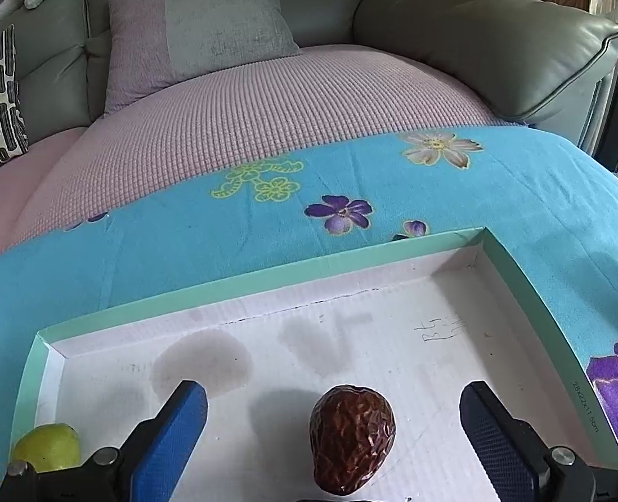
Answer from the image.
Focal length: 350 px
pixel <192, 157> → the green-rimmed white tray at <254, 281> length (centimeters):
23.8
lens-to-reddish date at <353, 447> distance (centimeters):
10.8
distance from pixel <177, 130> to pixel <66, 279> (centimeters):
23.8
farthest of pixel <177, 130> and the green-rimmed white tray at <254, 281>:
pixel <177, 130>
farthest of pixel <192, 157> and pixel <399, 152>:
pixel <192, 157>
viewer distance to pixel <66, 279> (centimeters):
24.2
